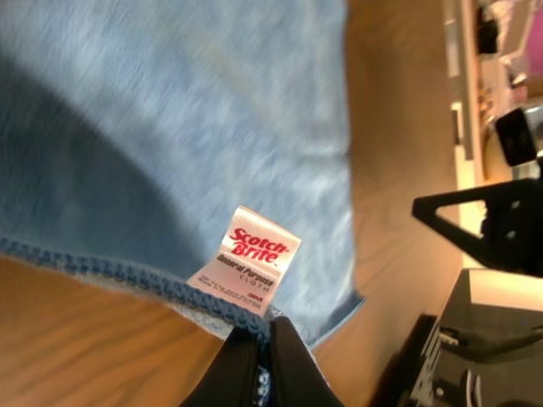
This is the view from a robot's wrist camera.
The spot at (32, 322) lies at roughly 5.1 inches from the camera.
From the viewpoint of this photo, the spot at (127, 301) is 6.3 inches away.
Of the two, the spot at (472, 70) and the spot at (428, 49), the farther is the spot at (472, 70).
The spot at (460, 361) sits 73.9 inches from the camera.
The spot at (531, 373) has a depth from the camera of 91.8 inches.
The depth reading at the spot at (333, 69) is 13.0 inches.
